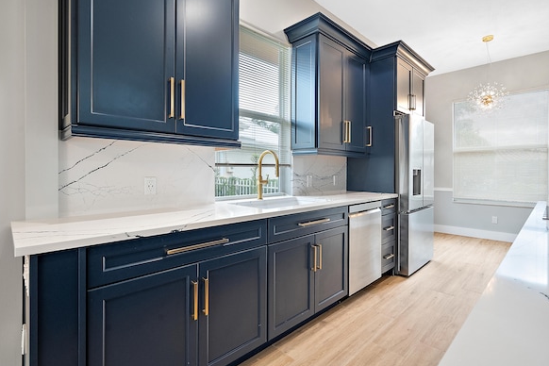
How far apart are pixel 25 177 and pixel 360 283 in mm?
2634

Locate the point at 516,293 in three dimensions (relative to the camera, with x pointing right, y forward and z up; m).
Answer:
(0.55, 0.66, -0.25)

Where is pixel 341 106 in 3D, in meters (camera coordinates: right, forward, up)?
(0.70, 3.13, 0.81)

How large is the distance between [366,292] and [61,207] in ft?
8.64

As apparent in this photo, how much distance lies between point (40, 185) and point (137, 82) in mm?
741

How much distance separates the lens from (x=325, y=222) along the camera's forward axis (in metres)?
2.37

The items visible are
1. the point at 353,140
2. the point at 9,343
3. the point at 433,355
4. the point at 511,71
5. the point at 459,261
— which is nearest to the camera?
the point at 9,343

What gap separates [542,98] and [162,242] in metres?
5.84

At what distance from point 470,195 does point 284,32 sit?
4.46 m

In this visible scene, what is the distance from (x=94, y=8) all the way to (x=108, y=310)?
141cm

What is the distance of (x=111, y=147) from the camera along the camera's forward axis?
183cm

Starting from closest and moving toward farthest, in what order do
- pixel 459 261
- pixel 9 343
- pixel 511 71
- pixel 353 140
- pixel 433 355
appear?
pixel 9 343
pixel 433 355
pixel 353 140
pixel 459 261
pixel 511 71

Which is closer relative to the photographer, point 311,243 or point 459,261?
point 311,243

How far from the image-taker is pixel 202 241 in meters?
1.55

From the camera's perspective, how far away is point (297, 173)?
10.4 ft

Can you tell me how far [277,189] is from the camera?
3105 millimetres

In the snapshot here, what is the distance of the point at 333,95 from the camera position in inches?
119

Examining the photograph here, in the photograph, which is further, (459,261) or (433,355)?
(459,261)

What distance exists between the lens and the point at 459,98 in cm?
531

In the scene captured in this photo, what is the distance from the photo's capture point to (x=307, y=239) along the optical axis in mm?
2204

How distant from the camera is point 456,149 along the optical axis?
5.39 m

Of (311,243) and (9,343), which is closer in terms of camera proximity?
(9,343)

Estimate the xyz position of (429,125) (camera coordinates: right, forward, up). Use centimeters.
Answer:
(198, 376, 73)
